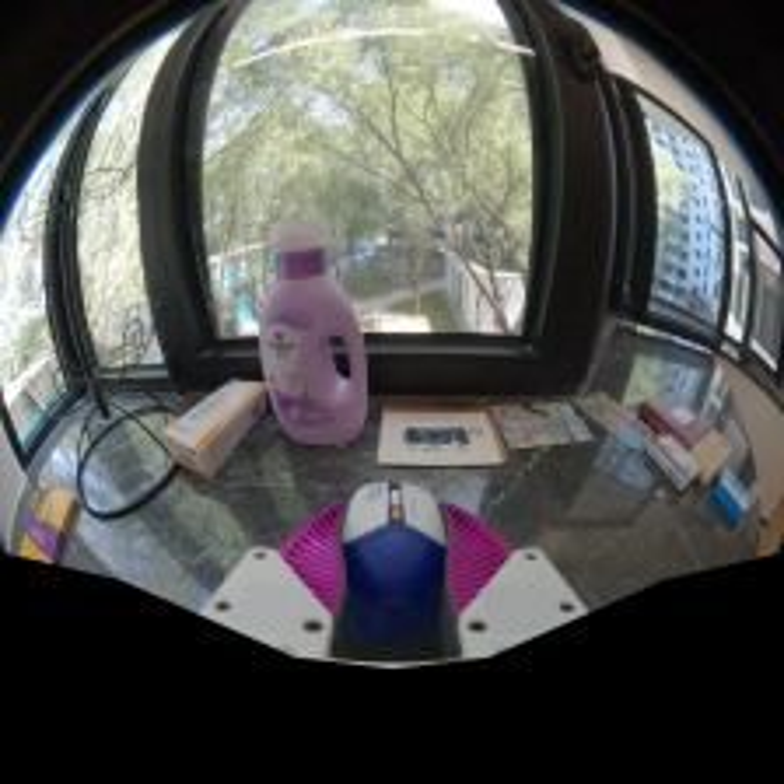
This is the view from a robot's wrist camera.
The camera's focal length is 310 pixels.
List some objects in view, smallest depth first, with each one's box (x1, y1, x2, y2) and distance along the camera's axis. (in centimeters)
- purple detergent bottle: [259, 217, 368, 444], 28.7 cm
- white and orange box: [164, 382, 266, 480], 30.7 cm
- patterned paper sheet: [494, 402, 592, 448], 41.2 cm
- patterned paper sheet: [578, 392, 654, 452], 44.4 cm

